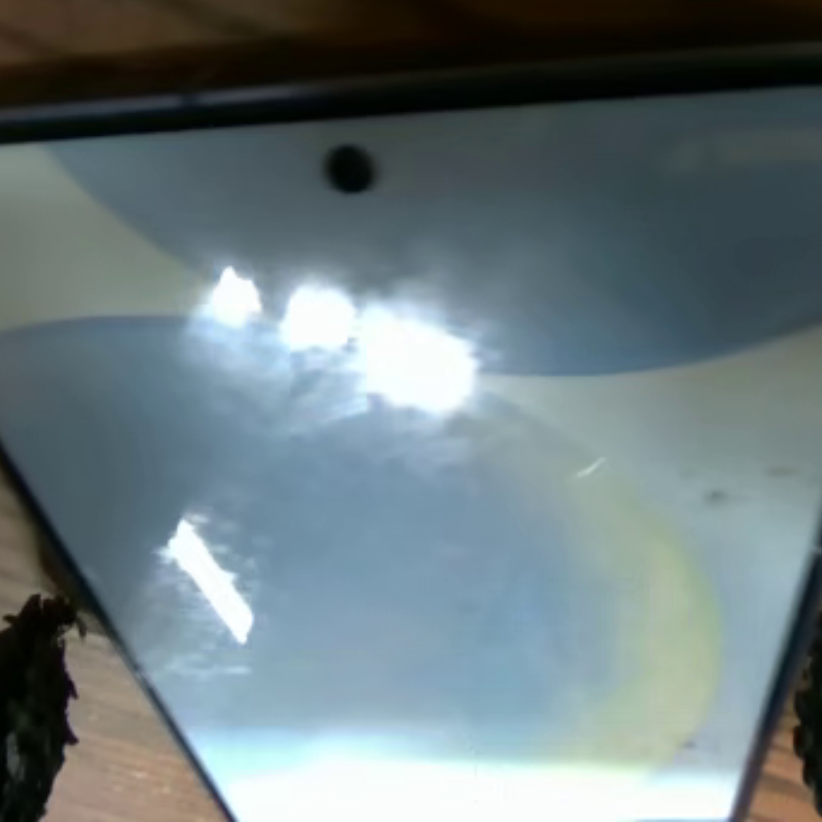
Need to align with the phone @ [408, 343]: what's my horizontal and vertical correction in cm? Tell me briefly. Just 0.2 cm left and 4.9 cm up.
What's the depth of the phone @ [408, 343] in this frame in cm? Tell me briefly. Estimated at 6.1 cm.
